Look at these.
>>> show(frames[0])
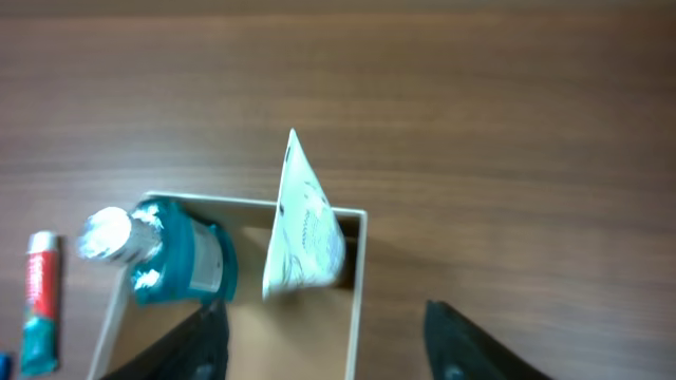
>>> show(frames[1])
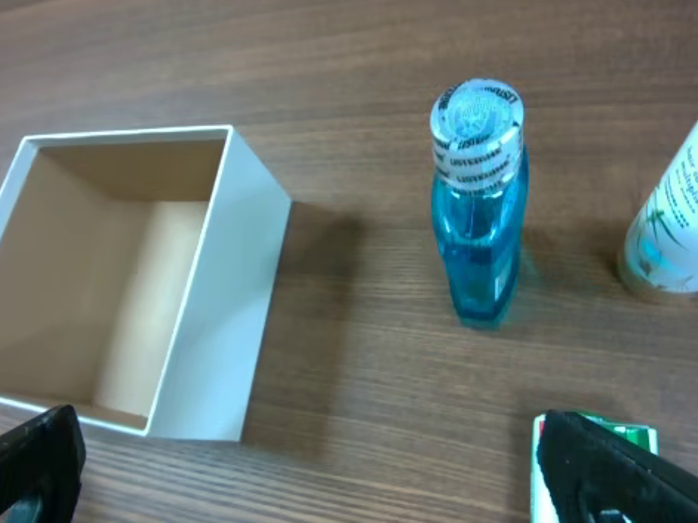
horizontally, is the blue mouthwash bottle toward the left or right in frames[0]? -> left
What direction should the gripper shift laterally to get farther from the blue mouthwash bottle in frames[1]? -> left
